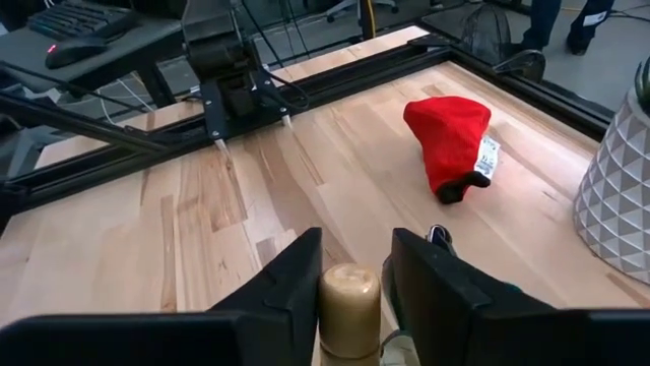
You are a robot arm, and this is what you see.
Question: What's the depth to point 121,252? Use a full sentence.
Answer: The distance between the lens and point 121,252 is 379 mm.

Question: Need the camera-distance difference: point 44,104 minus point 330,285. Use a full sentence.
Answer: Subtracting the depth of point 330,285 from that of point 44,104 gives 324 mm.

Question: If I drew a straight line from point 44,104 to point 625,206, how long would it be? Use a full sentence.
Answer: Measured in 3D, the distance from point 44,104 to point 625,206 is 617 mm.

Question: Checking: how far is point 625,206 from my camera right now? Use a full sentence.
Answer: Point 625,206 sits 242 mm from the camera.

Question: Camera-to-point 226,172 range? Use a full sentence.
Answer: In camera coordinates, point 226,172 has a depth of 455 mm.

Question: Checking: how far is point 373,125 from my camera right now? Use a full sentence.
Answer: The depth of point 373,125 is 479 mm.

